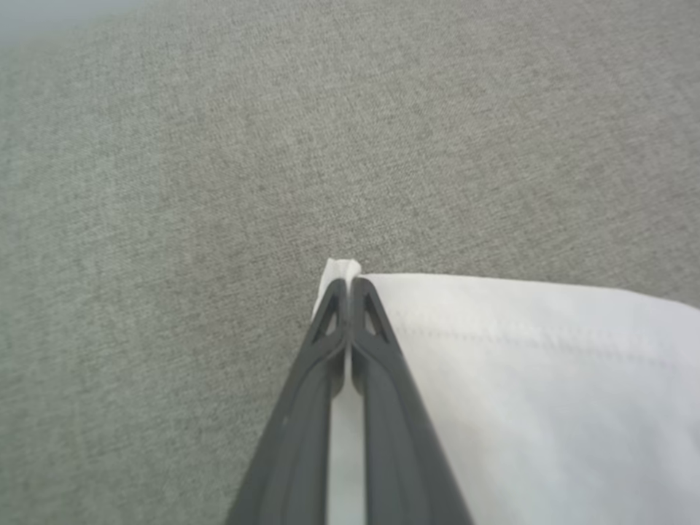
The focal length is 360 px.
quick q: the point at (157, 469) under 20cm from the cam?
yes
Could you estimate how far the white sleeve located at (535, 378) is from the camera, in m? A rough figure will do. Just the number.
0.10
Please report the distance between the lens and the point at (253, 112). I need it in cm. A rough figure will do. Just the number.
12
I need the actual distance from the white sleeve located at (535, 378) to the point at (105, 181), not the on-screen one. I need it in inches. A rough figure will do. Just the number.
6
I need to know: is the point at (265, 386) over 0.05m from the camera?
yes
